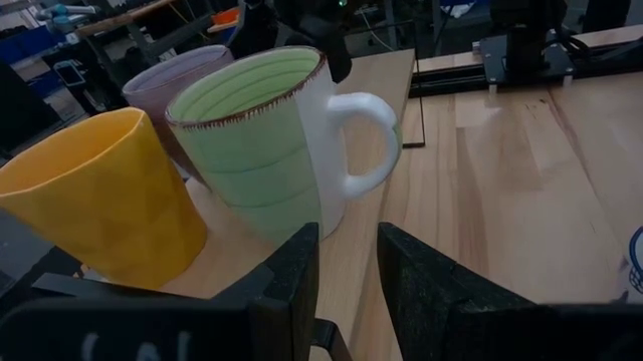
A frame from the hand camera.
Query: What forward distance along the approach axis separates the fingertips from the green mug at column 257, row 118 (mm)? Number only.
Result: 42
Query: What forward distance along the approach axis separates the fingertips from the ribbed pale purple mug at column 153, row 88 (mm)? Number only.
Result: 127
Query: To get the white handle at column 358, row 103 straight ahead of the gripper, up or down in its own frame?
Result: up
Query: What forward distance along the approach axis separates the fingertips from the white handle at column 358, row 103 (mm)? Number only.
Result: 65
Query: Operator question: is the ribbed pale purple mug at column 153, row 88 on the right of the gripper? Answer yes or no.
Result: no
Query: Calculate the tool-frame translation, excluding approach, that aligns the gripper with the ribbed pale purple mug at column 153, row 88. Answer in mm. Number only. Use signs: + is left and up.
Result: [124, 41]
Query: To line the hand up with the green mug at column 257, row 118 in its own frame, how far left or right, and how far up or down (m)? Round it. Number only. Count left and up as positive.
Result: [0.04, 0.03]
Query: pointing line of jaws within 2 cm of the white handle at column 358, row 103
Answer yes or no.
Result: no
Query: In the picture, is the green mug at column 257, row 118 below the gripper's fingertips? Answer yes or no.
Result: no
